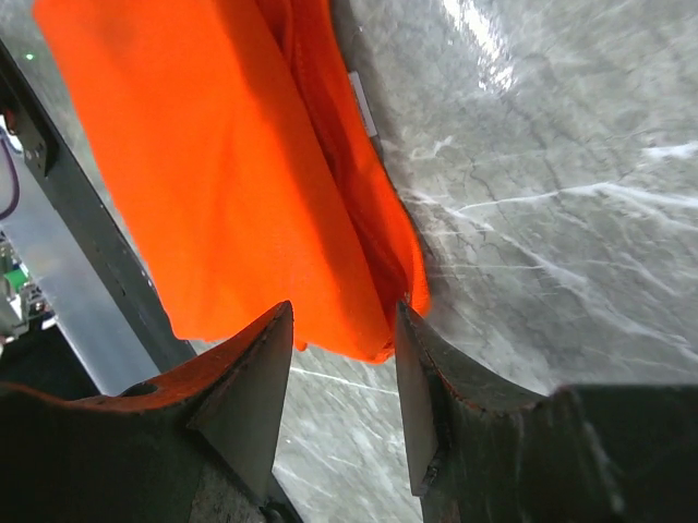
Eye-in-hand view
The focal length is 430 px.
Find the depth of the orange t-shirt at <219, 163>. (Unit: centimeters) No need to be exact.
18
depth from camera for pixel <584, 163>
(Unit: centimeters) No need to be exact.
13
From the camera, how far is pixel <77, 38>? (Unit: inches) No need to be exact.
8
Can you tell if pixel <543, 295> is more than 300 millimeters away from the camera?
No.
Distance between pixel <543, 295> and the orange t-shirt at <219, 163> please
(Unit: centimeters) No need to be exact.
14
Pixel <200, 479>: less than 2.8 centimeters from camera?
No.
